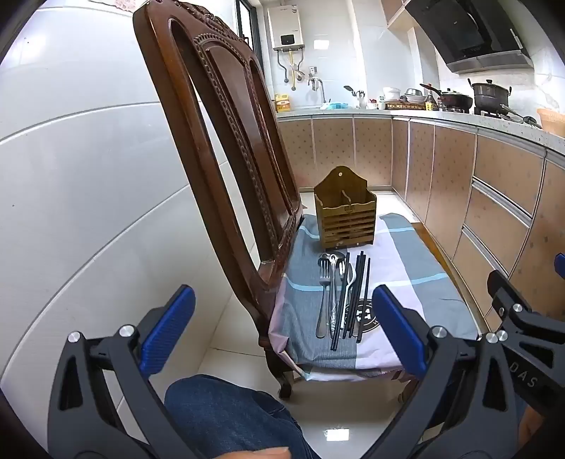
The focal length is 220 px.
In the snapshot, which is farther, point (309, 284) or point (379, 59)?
point (379, 59)

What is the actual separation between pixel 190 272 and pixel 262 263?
0.434m

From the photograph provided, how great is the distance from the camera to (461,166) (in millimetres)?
755

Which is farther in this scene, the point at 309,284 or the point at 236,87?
the point at 309,284

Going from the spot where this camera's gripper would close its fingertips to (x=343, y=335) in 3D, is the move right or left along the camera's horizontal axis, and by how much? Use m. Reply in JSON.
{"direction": "right", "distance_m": 0.103}

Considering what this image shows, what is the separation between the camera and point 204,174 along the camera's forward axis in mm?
228

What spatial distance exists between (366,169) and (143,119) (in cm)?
187.7

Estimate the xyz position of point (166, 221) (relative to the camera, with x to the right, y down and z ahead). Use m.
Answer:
(-0.350, -0.014, 0.586)

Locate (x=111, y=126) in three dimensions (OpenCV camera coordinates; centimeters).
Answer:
(-40.8, -23.6, 35.8)

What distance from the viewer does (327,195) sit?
1.765 feet

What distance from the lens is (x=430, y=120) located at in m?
0.972

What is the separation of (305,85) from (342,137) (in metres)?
0.814

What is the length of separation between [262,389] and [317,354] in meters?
0.475

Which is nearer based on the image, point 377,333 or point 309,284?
point 377,333

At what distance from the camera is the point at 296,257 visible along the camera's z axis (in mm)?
532

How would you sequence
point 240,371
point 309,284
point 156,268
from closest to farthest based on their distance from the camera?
point 309,284 < point 156,268 < point 240,371

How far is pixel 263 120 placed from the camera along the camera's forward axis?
452 mm

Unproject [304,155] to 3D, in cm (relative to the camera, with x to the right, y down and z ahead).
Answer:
(19.8, -64.9, 194.7)

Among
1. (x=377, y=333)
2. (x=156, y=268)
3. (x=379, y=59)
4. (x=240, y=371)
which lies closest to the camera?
(x=377, y=333)

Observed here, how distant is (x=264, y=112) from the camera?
0.514m

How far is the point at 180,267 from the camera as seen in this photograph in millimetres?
645

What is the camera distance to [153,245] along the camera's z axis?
528 mm

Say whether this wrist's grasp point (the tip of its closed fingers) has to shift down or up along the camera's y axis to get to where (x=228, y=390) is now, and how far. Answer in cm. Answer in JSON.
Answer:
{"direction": "down", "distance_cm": 19.3}

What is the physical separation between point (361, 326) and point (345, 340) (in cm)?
3.9

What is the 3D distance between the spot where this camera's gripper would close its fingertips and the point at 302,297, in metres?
0.312

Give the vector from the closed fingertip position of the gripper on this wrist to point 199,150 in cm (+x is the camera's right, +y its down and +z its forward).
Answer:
(-9.2, -11.8, 8.8)

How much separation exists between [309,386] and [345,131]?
6.179ft
